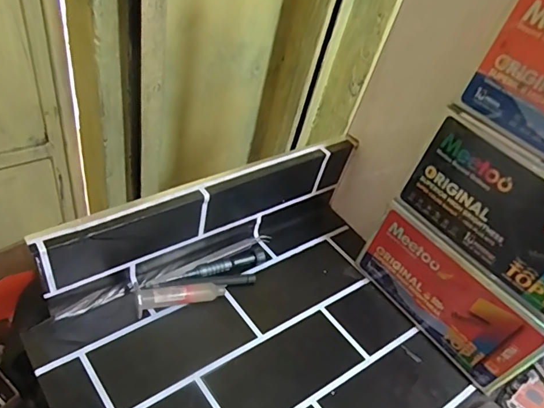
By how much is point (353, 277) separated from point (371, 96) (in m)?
0.187

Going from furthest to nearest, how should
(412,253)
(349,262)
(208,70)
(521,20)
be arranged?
1. (208,70)
2. (349,262)
3. (412,253)
4. (521,20)

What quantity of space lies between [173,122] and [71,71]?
219 millimetres

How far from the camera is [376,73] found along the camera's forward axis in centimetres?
48.2

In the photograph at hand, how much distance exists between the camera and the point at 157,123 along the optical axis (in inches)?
30.86

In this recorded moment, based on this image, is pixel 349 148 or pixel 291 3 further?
pixel 291 3

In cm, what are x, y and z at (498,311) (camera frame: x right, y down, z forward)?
(18.6, 9.3, 39.3)

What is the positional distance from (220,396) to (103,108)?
1.901 feet

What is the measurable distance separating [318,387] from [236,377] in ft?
0.242

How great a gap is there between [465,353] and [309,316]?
14.4cm

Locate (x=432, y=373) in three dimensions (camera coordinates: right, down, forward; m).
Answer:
(0.149, 0.161, 0.424)

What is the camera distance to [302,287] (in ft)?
1.529

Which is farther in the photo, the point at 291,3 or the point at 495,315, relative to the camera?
the point at 291,3

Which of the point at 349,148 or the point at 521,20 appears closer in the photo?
the point at 521,20

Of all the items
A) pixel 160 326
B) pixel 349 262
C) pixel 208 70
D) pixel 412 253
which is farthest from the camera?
pixel 208 70

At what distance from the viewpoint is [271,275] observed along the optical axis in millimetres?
472

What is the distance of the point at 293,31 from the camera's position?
94.3cm

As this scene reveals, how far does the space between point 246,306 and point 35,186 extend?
703 millimetres

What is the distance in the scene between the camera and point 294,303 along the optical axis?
44.6cm

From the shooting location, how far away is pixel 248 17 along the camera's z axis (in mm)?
863

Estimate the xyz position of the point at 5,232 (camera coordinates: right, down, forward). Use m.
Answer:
(-0.605, 0.062, 0.932)

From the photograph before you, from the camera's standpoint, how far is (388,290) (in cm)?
47.8

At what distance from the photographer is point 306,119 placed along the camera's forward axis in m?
0.931
